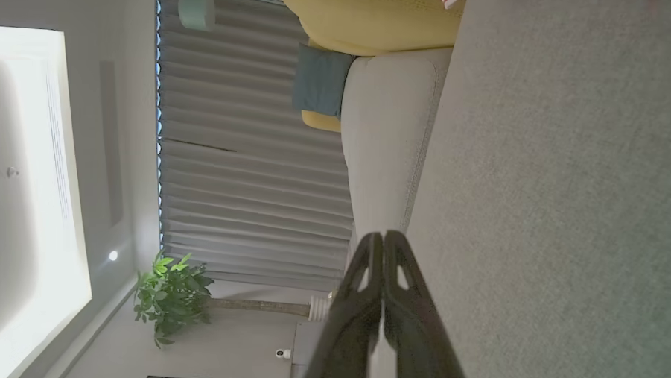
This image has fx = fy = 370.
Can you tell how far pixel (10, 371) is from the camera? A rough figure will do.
Depth: 2.7 m.

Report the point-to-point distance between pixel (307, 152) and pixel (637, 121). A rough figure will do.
Close to 3.9 m.

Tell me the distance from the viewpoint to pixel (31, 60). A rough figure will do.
2.7 m from the camera.

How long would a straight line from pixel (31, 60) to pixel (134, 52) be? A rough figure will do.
1.1 m

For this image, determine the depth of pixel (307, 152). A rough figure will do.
I'd estimate 4.0 m.

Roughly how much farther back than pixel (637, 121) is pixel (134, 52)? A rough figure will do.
I'd say 3.5 m.

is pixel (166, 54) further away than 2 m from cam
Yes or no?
Yes.

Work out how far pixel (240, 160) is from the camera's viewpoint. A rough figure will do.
It's roughly 4.0 m from the lens.

